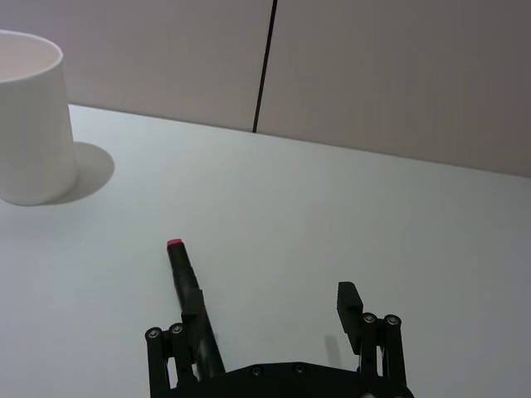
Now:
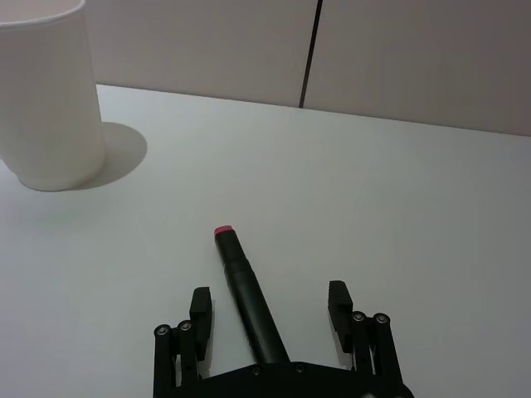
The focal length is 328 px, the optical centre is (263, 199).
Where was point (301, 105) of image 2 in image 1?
[254, 130]
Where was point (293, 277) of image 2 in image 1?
[233, 280]
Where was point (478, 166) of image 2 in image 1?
[395, 188]
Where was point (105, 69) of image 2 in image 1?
[77, 91]
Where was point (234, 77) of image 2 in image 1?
[195, 103]
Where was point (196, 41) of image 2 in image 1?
[160, 71]
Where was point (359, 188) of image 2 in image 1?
[295, 206]
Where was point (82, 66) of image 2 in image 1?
[59, 105]
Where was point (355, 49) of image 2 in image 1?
[299, 85]
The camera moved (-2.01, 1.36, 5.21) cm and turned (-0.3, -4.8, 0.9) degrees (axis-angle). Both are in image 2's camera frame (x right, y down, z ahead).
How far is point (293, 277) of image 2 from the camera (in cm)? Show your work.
Match in image 1: (233, 280)
Lens distortion: small
Corrected for the turn = (233, 280) rotated by (0.3, 4.8, -0.9) degrees = (262, 278)
Shift in x = 262 − 293 = -31 px
Pixels from centre = 262 − 263 = -1 px
Depth = (focal length × move right − pixels from centre × move ahead) / shift = (328 × (-2.01) − (-1) × 5.21) / (-31) = (-659.28 − (-5.21)) / (-31) = -654.07 / (-31) = 21.1 cm
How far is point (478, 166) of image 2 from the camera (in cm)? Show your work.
Match in image 1: (395, 188)
Lens distortion: small
Corrected for the turn = (395, 188) rotated by (0.3, 4.8, -0.9) degrees = (428, 183)
Shift in x = 428 − 478 = -50 px
Pixels from centre = 428 − 263 = 165 px
Depth = (focal length × move right − pixels from centre × move ahead) / shift = (328 × (-2.01) − 165 × 5.21) / (-50) = (-659.28 − 859.65) / (-50) = -1518.93 / (-50) = 30.4 cm
